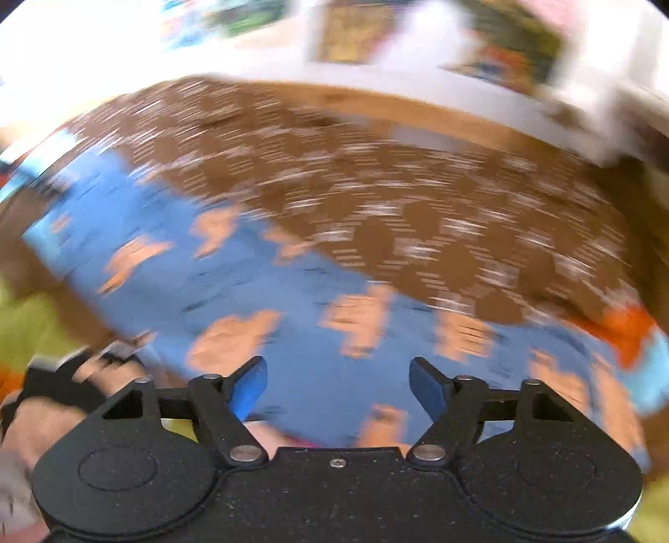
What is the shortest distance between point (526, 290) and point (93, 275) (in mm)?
455

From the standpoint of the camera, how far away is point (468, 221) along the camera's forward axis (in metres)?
0.36

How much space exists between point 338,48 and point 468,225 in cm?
52.5

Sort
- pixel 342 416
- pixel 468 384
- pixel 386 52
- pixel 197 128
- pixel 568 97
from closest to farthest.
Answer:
pixel 468 384, pixel 342 416, pixel 568 97, pixel 197 128, pixel 386 52

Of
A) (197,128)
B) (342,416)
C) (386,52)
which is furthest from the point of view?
(386,52)

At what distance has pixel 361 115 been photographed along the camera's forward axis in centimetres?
56.6

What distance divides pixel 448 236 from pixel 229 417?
33.0 centimetres

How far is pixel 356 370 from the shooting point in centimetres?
21.5

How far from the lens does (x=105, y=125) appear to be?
1.165 feet

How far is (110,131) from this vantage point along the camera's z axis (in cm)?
35.6

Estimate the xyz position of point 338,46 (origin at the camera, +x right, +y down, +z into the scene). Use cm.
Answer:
(-0.8, -54.6, 54.9)

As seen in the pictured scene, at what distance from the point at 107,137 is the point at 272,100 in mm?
323

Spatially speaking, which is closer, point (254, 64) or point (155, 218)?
point (155, 218)

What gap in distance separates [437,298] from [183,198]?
339 mm

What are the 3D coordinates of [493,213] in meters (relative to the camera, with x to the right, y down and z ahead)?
(0.201, -0.104, 0.379)

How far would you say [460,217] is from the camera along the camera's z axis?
365mm

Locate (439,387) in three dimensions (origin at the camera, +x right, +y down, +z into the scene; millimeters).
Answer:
(31, 31, 95)

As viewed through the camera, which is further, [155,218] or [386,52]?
[386,52]

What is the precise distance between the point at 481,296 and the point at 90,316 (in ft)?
1.25

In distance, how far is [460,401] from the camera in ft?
0.26

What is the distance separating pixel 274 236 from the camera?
0.35 metres

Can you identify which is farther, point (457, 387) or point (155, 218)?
point (155, 218)

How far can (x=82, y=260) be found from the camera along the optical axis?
0.26m
